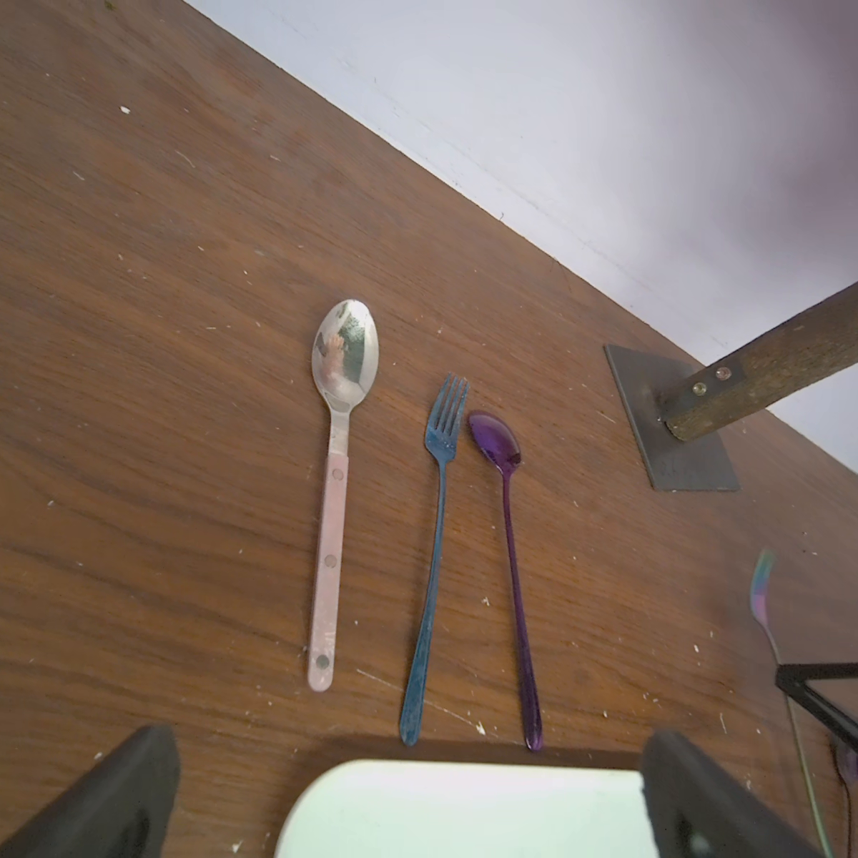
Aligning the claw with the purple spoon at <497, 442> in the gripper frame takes 3 in right and 2 in down.
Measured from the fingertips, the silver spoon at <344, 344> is 10 in away.
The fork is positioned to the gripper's right.
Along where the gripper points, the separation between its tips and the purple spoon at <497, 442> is 10 in.
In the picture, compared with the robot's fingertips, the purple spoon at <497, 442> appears higher.
